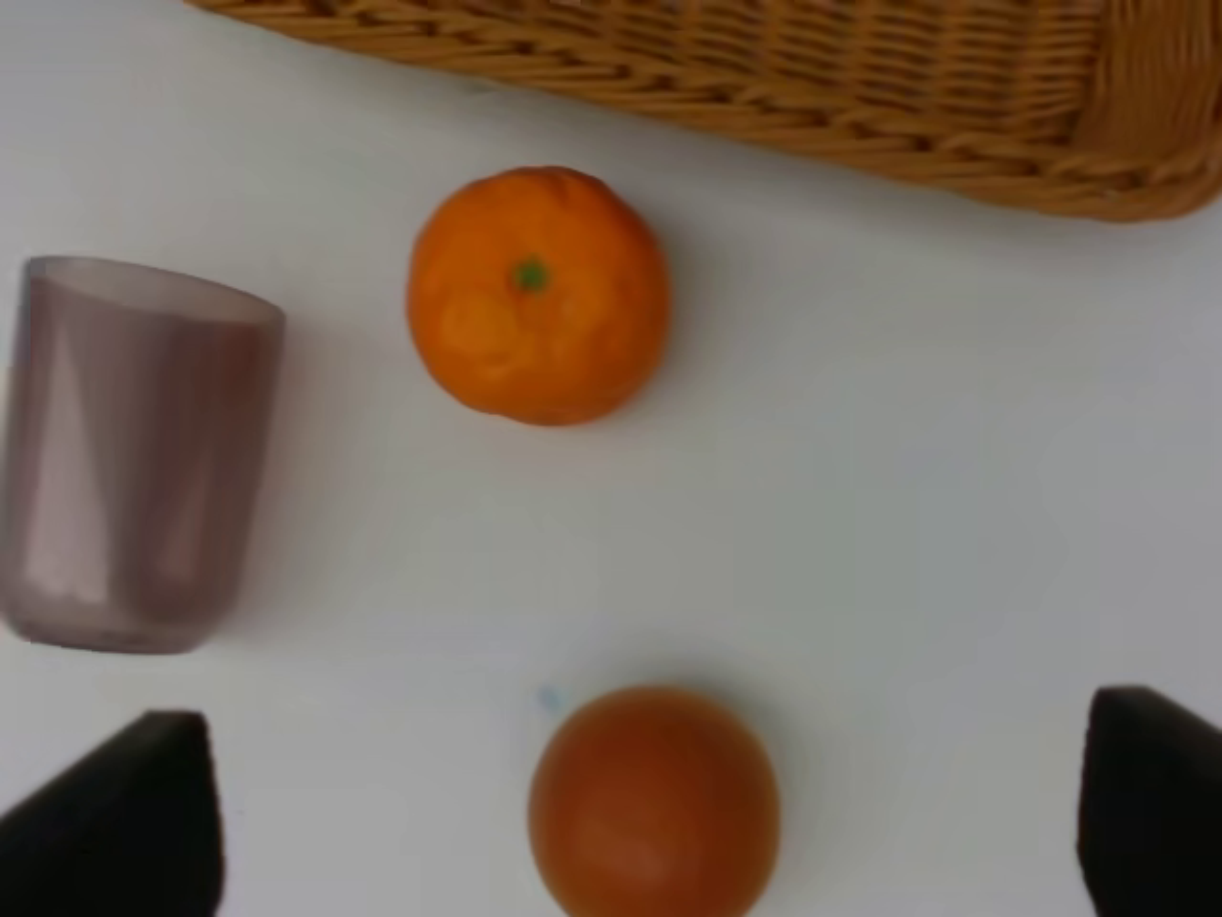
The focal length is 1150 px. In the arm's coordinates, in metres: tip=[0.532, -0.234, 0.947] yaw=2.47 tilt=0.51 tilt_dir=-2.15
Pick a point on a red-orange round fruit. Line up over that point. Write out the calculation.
Red-orange round fruit: pixel (655, 803)
Going straight down, the gripper lands at: (660, 656)
Gap right in the image ≈ -0.002 m
Gap up in the image ≈ -0.033 m
Image right, in the arm's axes = (cos(yaw), sin(yaw)) = (cos(2.47), sin(2.47)) = (-0.783, 0.622)
Image up, in the arm's axes = (-sin(yaw), cos(yaw)) = (-0.622, -0.783)
Move = gap right × image right + gap up × image up = -0.002 × (-0.783, 0.622) + (-0.033) × (-0.622, -0.783) = (0.022, 0.025) m
Goal = tip + move = (0.532, -0.234) + (0.022, 0.025) = (0.554, -0.209) m
Length of the move = √(0.022² + 0.025²) = 0.033 m
Lined up to begin with (within 0.02 m)? 0.033 ≥ 0.02, so no
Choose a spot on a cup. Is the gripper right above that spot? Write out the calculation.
Cup: pixel (142, 383)
Going straight down, the gripper lands at: (660, 656)
Gap right in the image ≈ -0.133 m
Gap up in the image ≈ 0.072 m
Image right, in the arm's axes = (cos(yaw), sin(yaw)) = (cos(2.47), sin(2.47)) = (-0.783, 0.622)
Image up, in the arm's axes = (-sin(yaw), cos(yaw)) = (-0.622, -0.783)
Move = gap right × image right + gap up × image up = -0.133 × (-0.783, 0.622) + 0.072 × (-0.622, -0.783) = (0.059, -0.139) m
Goal = tip + move = (0.532, -0.234) + (0.059, -0.139) = (0.591, -0.373) m
Length of the move = √(0.059² + (-0.139)²) = 0.151 m
Lined up (within 0.02 m)? 0.151 ≥ 0.02, so no
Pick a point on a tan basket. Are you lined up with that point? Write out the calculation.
Tan basket: pixel (1054, 106)
Going straight down, the gripper lands at: (660, 656)
Gap right in the image ≈ 0.114 m
Gap up in the image ≈ 0.156 m
Image right, in the arm's axes = (cos(yaw), sin(yaw)) = (cos(2.47), sin(2.47)) = (-0.783, 0.622)
Image up, in the arm's axes = (-sin(yaw), cos(yaw)) = (-0.622, -0.783)
Move = gap right × image right + gap up × image up = 0.114 × (-0.783, 0.622) + 0.156 × (-0.622, -0.783) = (-0.186, -0.051) m
Goal = tip + move = (0.532, -0.234) + (-0.186, -0.051) = (0.346, -0.285) m
Length of the move = √((-0.186)² + (-0.051)²) = 0.193 m
Lined up (within 0.02 m)? 0.193 ≥ 0.02, so no
